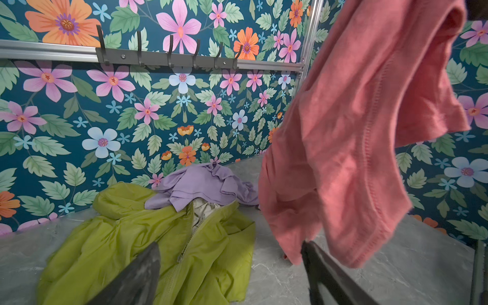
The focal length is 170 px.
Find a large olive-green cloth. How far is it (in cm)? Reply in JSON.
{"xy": [209, 278], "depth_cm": 33.4}
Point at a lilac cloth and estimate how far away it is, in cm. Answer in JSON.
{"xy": [209, 181], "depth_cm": 50.3}
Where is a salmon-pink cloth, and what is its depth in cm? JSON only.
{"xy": [375, 101], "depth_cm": 15.8}
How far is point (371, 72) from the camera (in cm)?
15.9
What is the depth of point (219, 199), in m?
0.489
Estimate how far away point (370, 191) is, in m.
0.162
